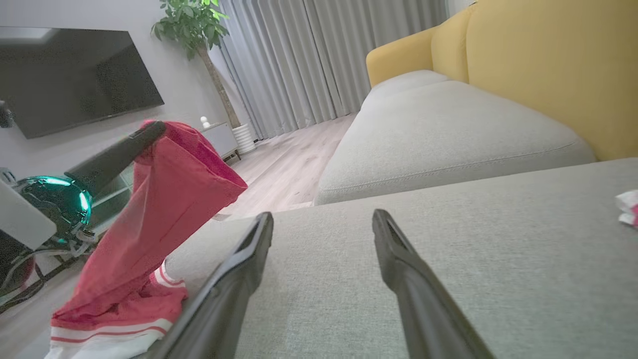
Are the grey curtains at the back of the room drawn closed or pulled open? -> The grey curtains are drawn closed.
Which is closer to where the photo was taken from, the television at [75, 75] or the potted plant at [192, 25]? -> The television is nearer the lens.
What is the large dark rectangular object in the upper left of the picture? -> It is a television.
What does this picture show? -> A living room seen past two dark gripper fingers, with a grey and yellow sofa, a red cloth held up by another robot arm on the left, and a television, a plant and curtains in the background.
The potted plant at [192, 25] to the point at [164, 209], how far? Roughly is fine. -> 3.40 metres or so.
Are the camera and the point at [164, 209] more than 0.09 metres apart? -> Yes
